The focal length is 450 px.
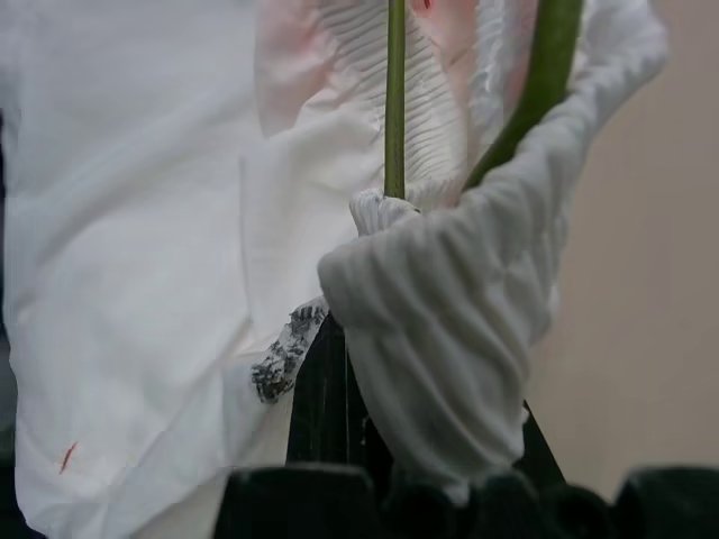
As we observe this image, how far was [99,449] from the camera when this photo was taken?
16.9 cm

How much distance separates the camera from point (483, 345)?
76 mm

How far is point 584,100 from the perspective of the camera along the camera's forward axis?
0.298ft

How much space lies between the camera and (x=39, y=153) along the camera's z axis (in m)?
0.193

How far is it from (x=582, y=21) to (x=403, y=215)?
57 millimetres

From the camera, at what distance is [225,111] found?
185 millimetres

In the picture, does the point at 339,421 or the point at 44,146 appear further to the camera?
the point at 44,146

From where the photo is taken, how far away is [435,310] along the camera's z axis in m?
0.075

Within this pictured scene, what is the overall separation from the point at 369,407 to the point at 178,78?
0.584ft

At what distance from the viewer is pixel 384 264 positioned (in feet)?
0.249

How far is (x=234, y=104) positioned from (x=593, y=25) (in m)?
0.135

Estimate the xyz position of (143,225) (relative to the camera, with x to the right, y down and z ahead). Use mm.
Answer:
(-89, -18, 186)

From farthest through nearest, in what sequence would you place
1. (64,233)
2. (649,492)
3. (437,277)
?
(64,233), (437,277), (649,492)

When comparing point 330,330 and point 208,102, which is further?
point 208,102

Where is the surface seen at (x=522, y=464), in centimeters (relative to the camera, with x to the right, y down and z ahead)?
(2.5, 2.9, 6.5)

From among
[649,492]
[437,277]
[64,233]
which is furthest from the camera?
[64,233]

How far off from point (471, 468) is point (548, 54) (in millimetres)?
82

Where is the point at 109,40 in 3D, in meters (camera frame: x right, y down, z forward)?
(-0.109, -0.101, 0.196)

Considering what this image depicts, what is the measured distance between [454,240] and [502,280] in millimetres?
13

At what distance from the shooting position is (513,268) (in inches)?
3.23

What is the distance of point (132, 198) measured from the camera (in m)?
0.187

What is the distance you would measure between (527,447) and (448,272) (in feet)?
0.098
